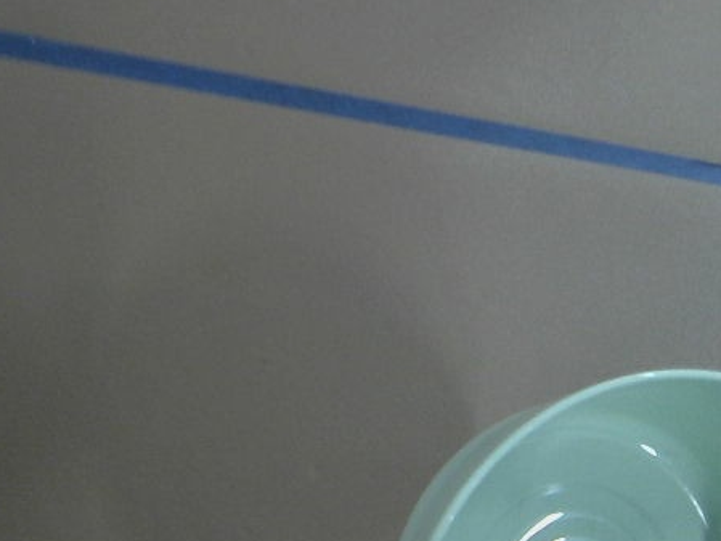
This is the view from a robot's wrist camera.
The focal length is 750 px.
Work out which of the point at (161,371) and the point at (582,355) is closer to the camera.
Going with the point at (161,371).

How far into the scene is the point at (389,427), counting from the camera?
Somewhere near 26.5 centimetres.

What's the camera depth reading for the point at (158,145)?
Depth: 26.8 centimetres.

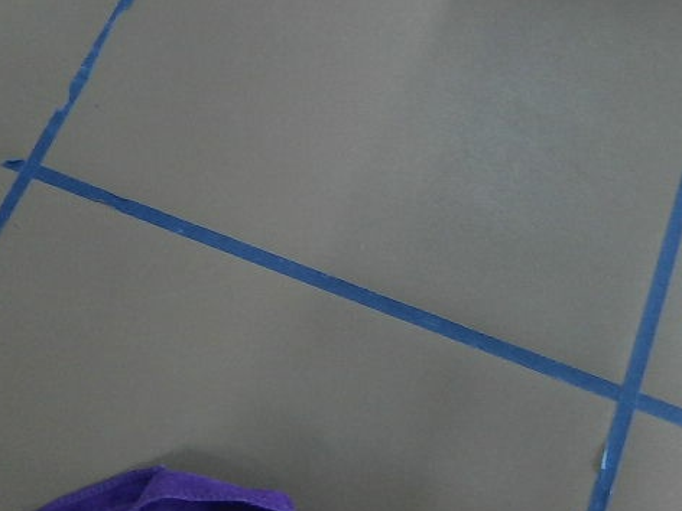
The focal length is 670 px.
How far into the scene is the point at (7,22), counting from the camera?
Somewhere near 48.1 centimetres.

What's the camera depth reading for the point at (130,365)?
Depth: 40.7 centimetres.

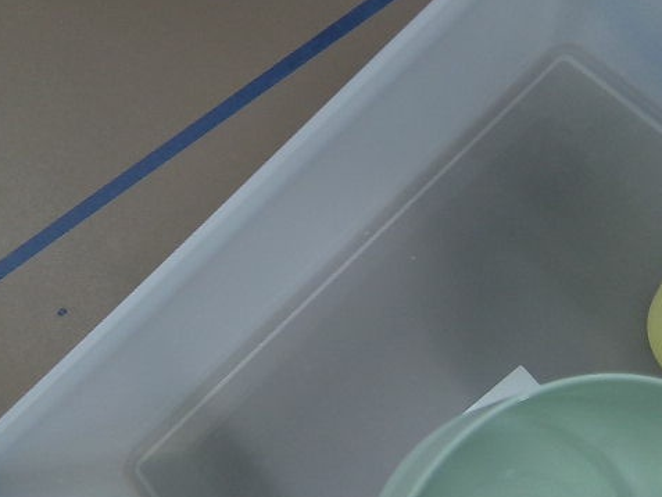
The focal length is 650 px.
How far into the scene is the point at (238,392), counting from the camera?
Somewhere near 30.5 centimetres.

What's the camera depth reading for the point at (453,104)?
Depth: 29.4 centimetres.

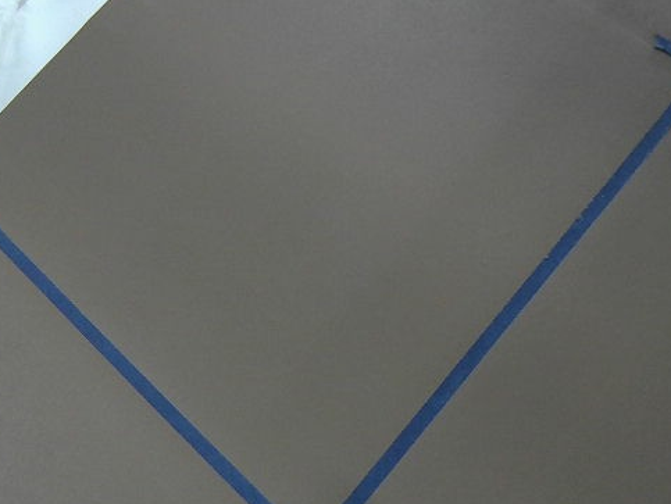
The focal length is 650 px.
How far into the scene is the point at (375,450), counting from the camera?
Somewhere near 39.5 centimetres.

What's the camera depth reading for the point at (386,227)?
Depth: 43.2 centimetres.

